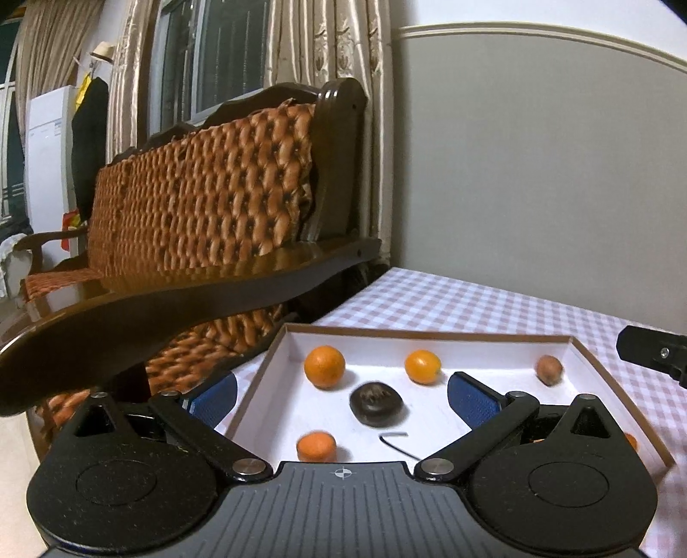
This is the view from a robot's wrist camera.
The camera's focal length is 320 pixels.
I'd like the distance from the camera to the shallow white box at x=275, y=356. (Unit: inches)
Looks like 11.2 in.
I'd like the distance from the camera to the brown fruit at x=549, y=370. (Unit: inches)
Looks like 11.0 in.
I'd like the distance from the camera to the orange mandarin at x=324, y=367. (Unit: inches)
Looks like 11.3 in.
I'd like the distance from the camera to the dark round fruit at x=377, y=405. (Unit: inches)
Looks like 9.5 in.
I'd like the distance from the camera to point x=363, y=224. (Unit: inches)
Looks like 26.3 in.
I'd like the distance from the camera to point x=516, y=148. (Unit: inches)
Looks like 19.6 in.
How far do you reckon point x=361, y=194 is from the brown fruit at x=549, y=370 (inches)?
roughly 19.7 in
